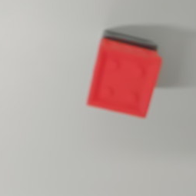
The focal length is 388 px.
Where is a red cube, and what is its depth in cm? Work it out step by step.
Location: (124, 79)
Endpoints: (94, 66), (157, 82)
Span in the image = √((157 - 94)² + (82 - 66)²) = 65 px
Actual span ≈ 5.5 cm
Depth = focal length · actual span / span in the image = 388 · 5.5 / 65 = 32.8 cm
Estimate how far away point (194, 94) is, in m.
0.445
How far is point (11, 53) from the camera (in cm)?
42.7
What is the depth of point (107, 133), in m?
0.454
